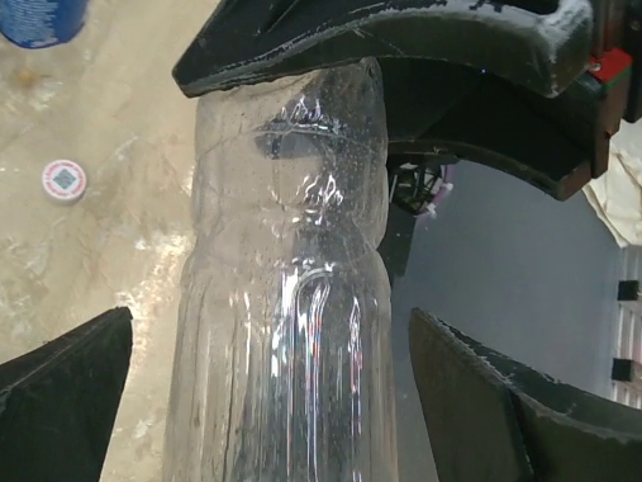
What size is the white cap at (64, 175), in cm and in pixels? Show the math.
Actual size ≈ 2.9 cm
Endpoints: (64, 160), (64, 202)
Size in the image = 202 - 160 = 42 px
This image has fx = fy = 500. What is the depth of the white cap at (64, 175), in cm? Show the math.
Distance = focal length · actual size / size in the image = 500 · 2.9 / 42 = 34.5 cm
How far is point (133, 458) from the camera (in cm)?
34.9
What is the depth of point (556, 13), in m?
0.09
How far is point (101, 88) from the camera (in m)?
0.37
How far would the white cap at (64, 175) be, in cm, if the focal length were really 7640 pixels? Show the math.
Distance = focal length · actual size / size in the image = 7640 · 2.9 / 42 = 527.5 cm
